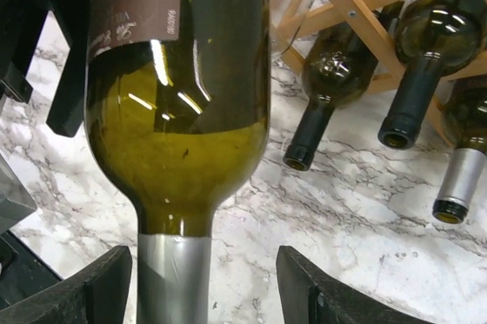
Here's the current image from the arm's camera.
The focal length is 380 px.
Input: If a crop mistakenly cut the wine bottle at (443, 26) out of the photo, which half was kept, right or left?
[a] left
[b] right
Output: [a]
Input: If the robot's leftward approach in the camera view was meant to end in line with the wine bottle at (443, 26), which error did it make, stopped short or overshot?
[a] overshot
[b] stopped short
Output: [a]
